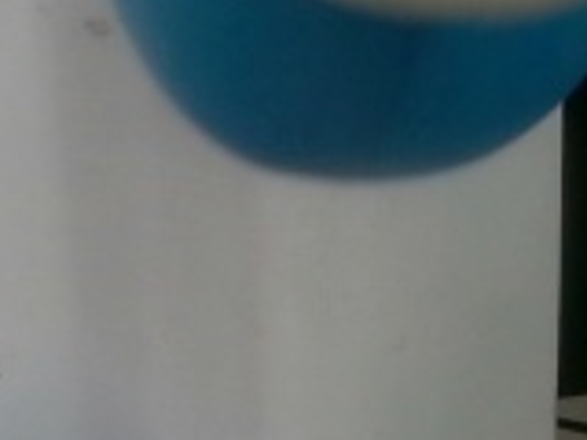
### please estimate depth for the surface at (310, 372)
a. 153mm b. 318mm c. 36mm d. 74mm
b

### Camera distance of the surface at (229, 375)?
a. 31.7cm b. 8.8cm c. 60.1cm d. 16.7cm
a

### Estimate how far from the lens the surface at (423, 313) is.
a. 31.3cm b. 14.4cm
a

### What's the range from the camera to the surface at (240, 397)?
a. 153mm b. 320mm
b

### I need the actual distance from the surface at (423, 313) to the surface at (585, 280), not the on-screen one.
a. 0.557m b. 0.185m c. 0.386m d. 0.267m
b

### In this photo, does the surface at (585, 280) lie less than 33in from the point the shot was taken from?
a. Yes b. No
a

